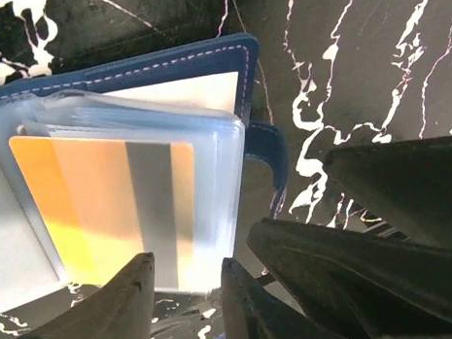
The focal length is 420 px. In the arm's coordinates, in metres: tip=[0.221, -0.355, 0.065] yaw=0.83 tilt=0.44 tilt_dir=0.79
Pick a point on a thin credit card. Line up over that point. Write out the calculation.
Thin credit card: pixel (112, 185)
Where the gripper would land: (170, 235)
Gap right in the picture ~ -0.015 m
Gap up in the picture ~ 0.024 m
Picture right, in the arm's axes = (cos(yaw), sin(yaw)) = (cos(0.83), sin(0.83)) = (0.675, 0.738)
Picture up, in the arm's axes = (-sin(yaw), cos(yaw)) = (-0.738, 0.675)
Move = gap right * picture right + gap up * picture up = -0.015 * (0.675, 0.738) + 0.024 * (-0.738, 0.675) = (-0.028, 0.005) m
Goal = tip + move = (0.221, -0.355) + (-0.028, 0.005) = (0.193, -0.350) m
Length of the move = sqrt((-0.028)**2 + 0.005**2) = 0.028 m
Lined up to begin with (within 0.02 m)? 0.028 >= 0.02, so no
